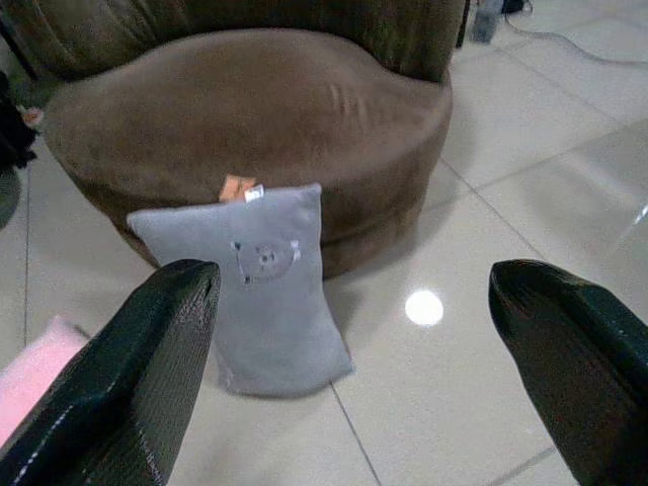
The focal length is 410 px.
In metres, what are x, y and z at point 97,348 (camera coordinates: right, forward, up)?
(-0.034, 0.063, -0.017)

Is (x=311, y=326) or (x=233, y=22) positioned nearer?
(x=311, y=326)

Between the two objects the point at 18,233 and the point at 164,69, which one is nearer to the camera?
the point at 164,69

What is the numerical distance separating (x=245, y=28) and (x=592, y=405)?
102.6cm

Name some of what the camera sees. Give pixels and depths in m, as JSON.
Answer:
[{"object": "pillow", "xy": [264, 288], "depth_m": 0.588}]

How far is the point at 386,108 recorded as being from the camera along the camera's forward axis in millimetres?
698

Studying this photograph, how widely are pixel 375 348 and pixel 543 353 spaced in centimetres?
76.1

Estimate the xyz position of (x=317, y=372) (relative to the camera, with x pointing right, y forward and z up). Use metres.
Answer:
(-0.007, 0.724, -0.232)

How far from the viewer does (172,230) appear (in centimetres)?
57.2

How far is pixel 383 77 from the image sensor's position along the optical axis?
76.8 cm

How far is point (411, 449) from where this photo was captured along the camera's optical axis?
27.65 inches

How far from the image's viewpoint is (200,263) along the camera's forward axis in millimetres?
95

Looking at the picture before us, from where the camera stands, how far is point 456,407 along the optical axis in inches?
29.11

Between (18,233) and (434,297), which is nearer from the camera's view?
(434,297)

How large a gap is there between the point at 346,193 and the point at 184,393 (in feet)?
1.96

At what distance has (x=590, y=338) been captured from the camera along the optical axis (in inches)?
2.61

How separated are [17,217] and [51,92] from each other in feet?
1.51

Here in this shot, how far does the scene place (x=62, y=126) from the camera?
2.460ft
